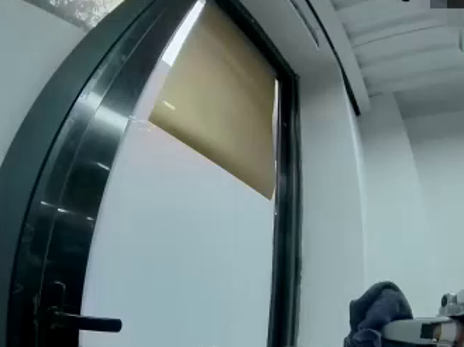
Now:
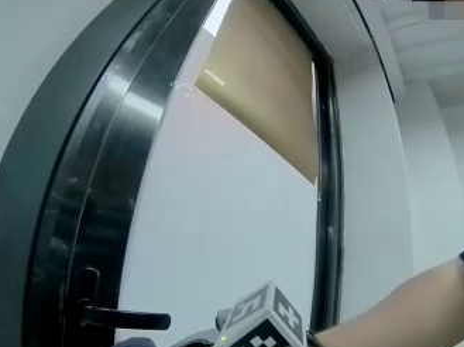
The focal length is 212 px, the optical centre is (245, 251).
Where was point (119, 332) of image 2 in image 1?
[82, 333]
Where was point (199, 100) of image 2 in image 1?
[153, 133]
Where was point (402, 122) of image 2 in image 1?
[365, 134]
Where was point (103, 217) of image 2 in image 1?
[68, 240]
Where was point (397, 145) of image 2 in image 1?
[353, 160]
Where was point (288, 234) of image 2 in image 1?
[242, 247]
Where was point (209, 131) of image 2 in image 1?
[162, 159]
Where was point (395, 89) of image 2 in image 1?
[360, 102]
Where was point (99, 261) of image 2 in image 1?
[65, 273]
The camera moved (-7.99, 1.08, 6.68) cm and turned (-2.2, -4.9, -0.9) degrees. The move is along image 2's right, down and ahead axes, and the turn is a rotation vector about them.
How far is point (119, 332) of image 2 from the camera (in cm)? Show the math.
Match in image 1: (82, 333)
Lens distortion: too large to triangulate
Depth ≈ 28.6 cm
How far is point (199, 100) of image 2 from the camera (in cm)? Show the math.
Match in image 1: (153, 133)
Lens distortion: too large to triangulate
Depth ≈ 39.3 cm
